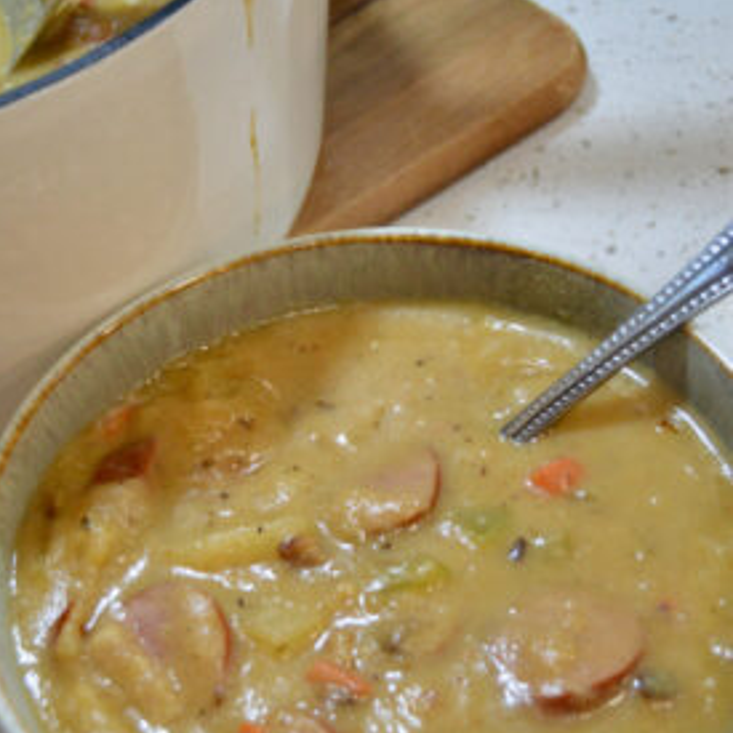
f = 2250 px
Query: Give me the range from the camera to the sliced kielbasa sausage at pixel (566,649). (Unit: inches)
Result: 17.2
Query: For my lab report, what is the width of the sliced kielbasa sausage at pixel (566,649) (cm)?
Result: 2.9
